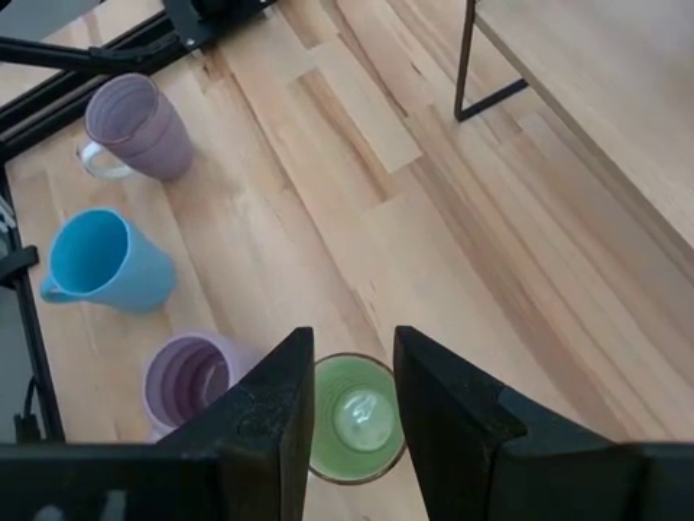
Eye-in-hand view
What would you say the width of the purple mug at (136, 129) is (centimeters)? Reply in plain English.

The purple mug at (136, 129) measures 9.9 centimeters across.

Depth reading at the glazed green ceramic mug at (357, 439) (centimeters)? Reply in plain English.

From the lens, the glazed green ceramic mug at (357, 439) is about 41.2 centimeters away.

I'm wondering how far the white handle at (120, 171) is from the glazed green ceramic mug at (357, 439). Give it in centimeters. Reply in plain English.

The real-world distance between the glazed green ceramic mug at (357, 439) and the white handle at (120, 171) is approximately 38.8 centimeters.

